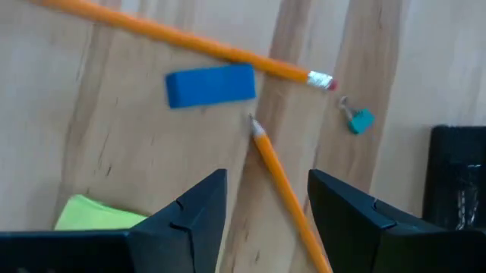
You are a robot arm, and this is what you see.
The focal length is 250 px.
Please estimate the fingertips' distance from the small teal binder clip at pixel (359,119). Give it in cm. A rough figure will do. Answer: 8 cm
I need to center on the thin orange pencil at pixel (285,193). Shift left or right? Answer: Right
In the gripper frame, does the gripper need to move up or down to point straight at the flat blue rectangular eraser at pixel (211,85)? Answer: Up
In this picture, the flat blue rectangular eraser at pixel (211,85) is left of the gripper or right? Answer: Left
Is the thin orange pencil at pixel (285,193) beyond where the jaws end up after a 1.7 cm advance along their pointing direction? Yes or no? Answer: Yes
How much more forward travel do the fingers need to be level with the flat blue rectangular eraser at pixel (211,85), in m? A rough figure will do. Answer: 0.04 m
